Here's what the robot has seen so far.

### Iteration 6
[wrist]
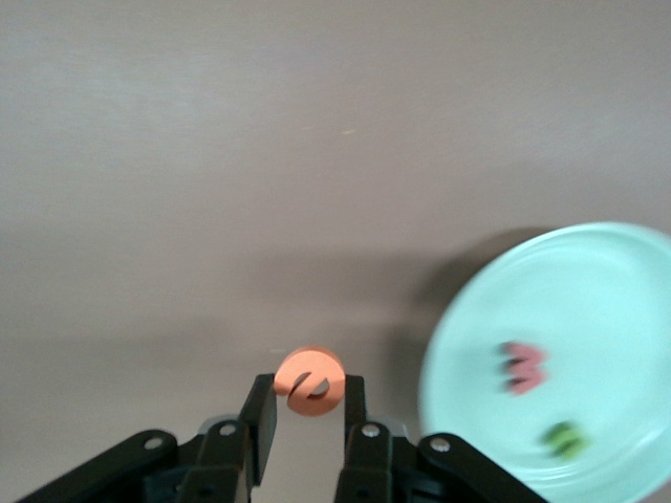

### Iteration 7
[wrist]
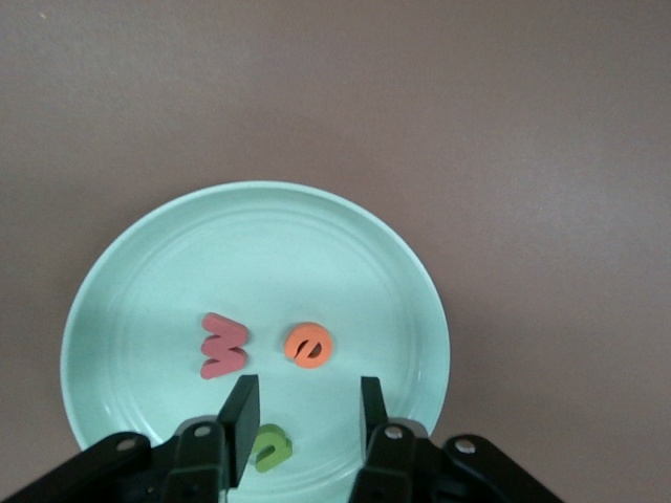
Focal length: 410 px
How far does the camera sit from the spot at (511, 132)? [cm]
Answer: 23
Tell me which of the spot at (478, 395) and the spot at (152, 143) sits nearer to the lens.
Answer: spot at (152, 143)
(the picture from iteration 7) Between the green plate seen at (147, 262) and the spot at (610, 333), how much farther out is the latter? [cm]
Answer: 6
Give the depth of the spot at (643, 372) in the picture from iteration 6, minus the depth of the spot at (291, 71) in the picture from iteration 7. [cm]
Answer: 6
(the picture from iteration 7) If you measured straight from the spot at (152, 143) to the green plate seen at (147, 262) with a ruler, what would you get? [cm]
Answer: 6
